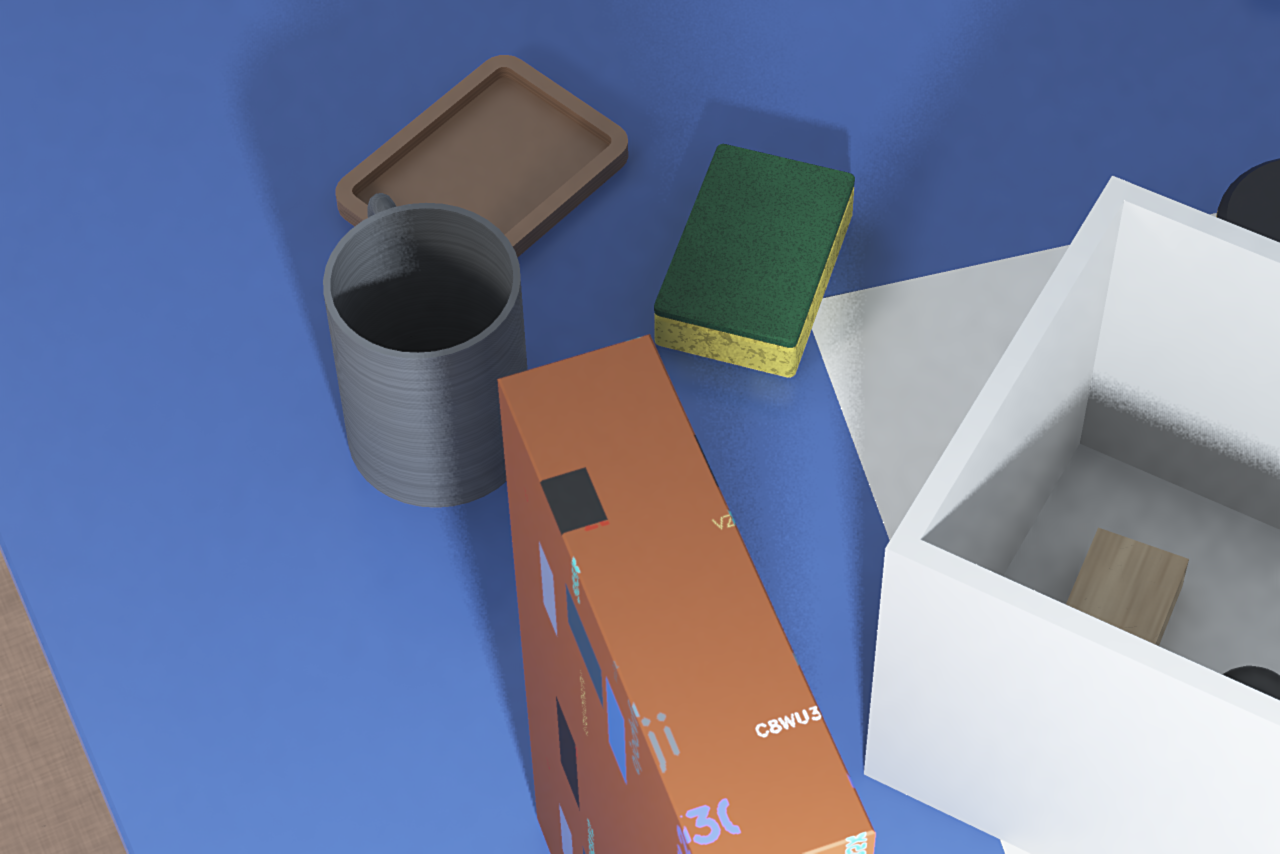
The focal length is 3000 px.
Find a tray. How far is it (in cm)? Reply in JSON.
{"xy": [495, 153], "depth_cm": 141.9}
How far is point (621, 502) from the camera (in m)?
0.942
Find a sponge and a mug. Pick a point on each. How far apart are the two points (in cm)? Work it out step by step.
Sponge: pixel (754, 260), depth ≈ 134.7 cm
Mug: pixel (419, 305), depth ≈ 131.7 cm
Gap across the image ≈ 15.0 cm
Depth gap = 134.7 − 131.7 = 3.0 cm
Distance = √(gap across the image² + depth gap²) = √(15.0² + 3.0²) = 15.3 cm
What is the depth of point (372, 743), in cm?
124.0
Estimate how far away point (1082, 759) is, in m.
1.130
